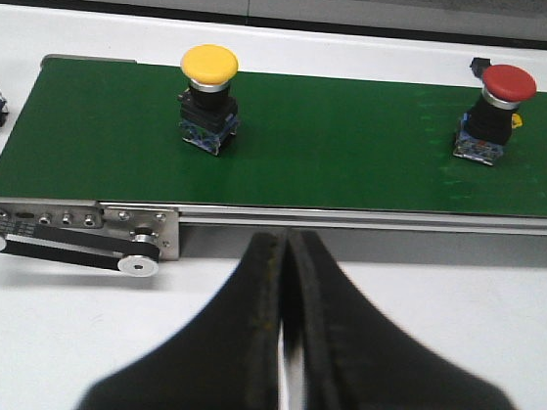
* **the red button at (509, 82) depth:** 35.2 cm
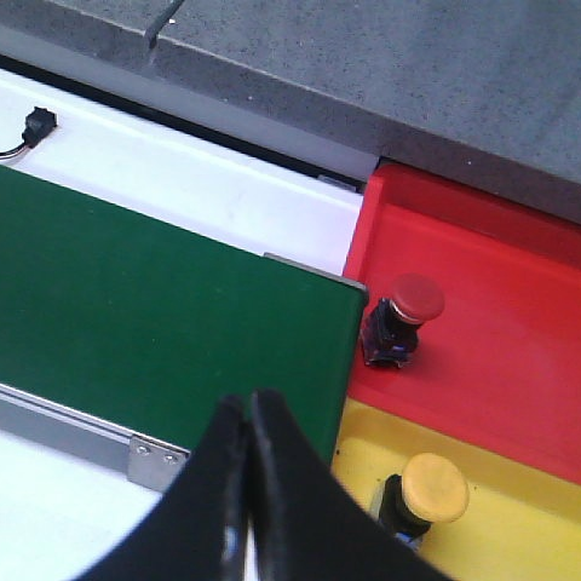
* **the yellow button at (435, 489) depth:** 32.9 cm
